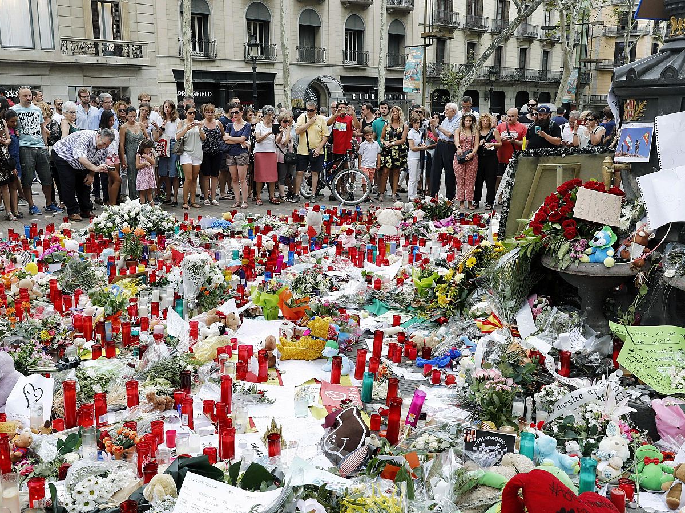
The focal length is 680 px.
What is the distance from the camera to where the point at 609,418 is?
11.0 feet

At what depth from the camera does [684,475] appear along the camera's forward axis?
2.88 meters

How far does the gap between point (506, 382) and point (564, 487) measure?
4.41 ft

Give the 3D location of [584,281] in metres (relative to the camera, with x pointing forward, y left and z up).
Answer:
(4.34, -1.55, -0.16)

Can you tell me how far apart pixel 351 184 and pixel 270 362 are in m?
7.13

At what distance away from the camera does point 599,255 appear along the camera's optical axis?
427 cm

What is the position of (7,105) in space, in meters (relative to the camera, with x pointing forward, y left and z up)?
(9.66, 4.79, 2.16)

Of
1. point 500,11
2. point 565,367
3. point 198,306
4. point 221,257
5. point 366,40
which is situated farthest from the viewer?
point 500,11

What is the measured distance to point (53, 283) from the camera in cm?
525

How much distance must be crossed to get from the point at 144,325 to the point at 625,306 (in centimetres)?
322

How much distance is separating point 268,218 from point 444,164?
12.7ft

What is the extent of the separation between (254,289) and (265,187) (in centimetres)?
801

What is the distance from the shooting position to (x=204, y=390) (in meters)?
3.89

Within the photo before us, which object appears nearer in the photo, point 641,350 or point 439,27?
point 641,350

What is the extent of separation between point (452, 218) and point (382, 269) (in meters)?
2.59

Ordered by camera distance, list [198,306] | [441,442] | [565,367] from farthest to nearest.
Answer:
[198,306], [565,367], [441,442]

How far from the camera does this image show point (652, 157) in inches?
170

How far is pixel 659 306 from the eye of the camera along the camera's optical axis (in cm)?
419

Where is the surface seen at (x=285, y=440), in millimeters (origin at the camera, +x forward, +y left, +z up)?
(3378, 283, -919)

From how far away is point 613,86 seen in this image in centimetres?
453

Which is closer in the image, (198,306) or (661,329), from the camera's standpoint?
(661,329)

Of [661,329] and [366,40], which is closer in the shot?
[661,329]

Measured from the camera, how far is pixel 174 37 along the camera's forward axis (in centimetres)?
2620
